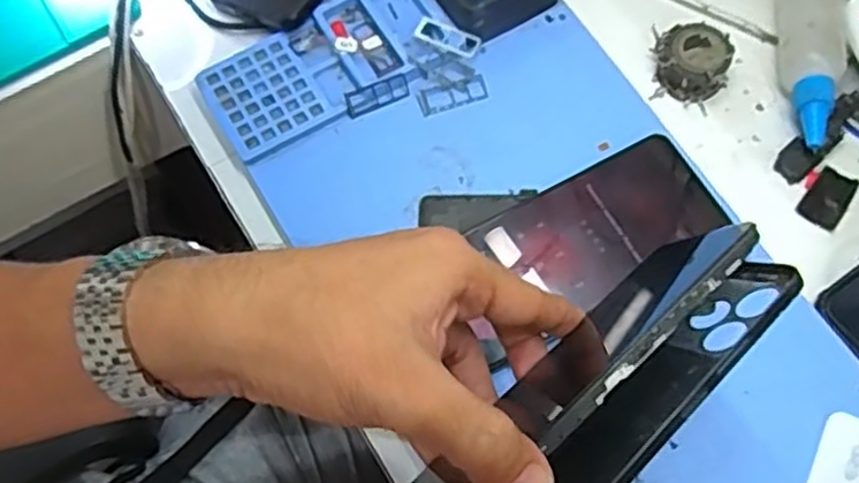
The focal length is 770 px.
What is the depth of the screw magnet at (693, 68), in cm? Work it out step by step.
Edges: (651, 54), (734, 54)
True size ≈ 4.9 cm
Size in pixels = 734 - 651 = 83 px
Distance = focal length × true size / size in pixels = 770 × 4.9 / 83 = 45.5 cm
